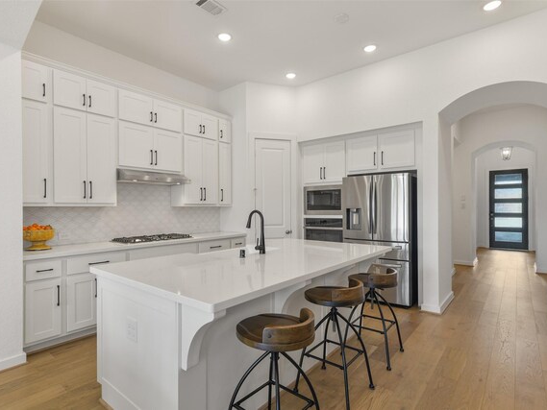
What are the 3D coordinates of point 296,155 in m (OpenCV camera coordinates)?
(0.36, -0.79, 5.07)

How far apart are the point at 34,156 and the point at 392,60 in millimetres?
4204

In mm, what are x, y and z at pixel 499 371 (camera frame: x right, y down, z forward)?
(1740, 1282, 2528)

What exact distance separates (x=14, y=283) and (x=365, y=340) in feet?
10.1

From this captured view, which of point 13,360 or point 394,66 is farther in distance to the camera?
point 394,66

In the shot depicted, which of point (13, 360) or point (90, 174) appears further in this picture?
point (90, 174)

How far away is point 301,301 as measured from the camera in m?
2.41

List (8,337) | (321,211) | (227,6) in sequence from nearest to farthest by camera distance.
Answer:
(8,337) < (227,6) < (321,211)

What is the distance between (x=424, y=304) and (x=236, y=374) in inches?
116

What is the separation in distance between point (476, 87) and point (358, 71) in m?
1.50

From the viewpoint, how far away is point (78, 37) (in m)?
3.53

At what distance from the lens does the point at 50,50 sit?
10.8 feet

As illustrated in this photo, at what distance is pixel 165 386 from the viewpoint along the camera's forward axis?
62.7 inches

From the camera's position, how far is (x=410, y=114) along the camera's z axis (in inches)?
160

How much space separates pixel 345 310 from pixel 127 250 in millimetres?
2284

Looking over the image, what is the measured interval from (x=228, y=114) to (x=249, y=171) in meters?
1.04

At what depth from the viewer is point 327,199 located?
16.0ft

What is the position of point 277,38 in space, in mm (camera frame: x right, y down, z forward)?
(42, -1899, 3678)

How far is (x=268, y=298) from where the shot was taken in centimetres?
204

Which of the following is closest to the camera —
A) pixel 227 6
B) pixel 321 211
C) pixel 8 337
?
pixel 8 337

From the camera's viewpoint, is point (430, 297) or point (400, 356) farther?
point (430, 297)

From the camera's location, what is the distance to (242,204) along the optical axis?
4.82m

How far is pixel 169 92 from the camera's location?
451 centimetres
